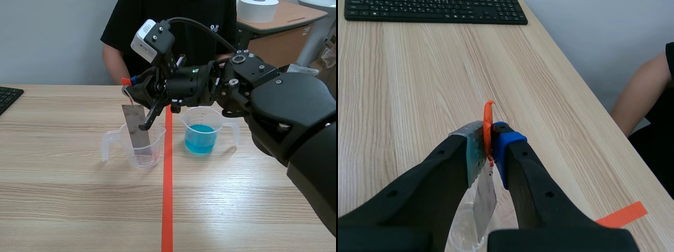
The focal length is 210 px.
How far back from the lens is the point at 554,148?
346mm

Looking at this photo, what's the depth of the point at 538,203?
62mm

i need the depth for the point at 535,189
68mm

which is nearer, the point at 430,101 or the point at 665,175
The point at 430,101

